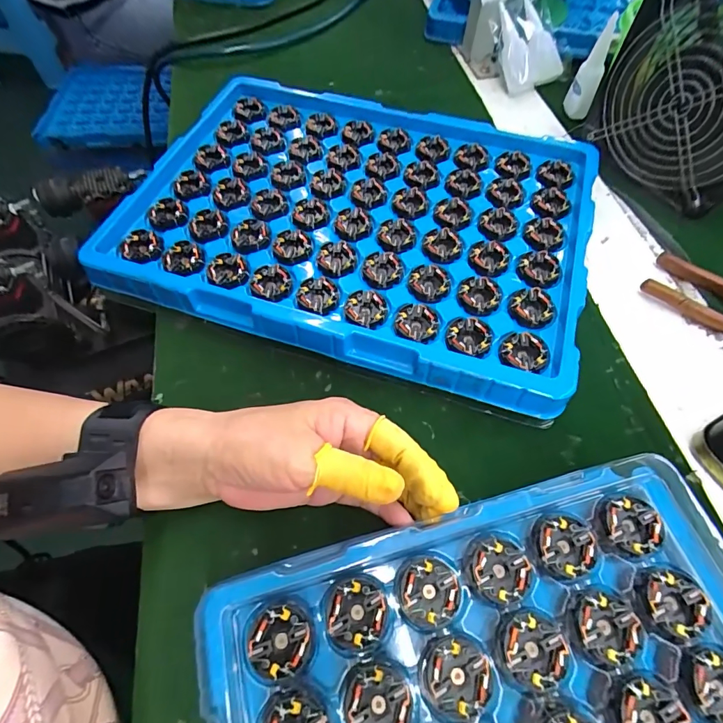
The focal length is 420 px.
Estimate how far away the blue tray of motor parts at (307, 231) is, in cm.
36.1
